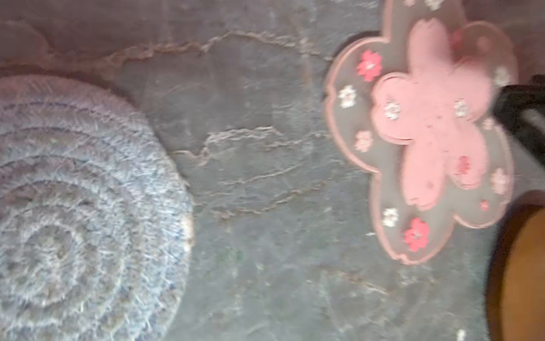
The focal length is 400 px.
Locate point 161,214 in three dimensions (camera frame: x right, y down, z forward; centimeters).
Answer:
(-4.3, 1.5, 15.3)

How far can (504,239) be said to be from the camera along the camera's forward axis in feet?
0.888

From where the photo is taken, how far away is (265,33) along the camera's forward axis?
0.177 meters

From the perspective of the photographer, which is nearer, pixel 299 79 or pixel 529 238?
pixel 299 79

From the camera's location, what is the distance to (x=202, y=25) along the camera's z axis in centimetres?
16.3

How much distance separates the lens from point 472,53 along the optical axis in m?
0.250

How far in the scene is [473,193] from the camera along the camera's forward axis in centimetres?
25.4

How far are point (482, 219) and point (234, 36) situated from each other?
0.192 meters

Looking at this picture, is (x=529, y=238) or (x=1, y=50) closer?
(x=1, y=50)

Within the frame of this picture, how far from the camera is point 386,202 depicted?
0.714 feet

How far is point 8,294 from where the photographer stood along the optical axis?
0.423 feet

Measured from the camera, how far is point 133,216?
0.147 metres

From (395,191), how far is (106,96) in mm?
153

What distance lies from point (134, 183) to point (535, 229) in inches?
10.20

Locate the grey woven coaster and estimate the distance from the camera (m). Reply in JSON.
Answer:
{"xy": [6, 253], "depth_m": 0.128}

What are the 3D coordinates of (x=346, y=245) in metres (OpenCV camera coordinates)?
(0.037, 0.034, 0.207)

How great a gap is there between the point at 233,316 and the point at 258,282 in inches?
0.68

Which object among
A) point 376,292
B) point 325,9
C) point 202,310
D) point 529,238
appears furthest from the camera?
point 529,238
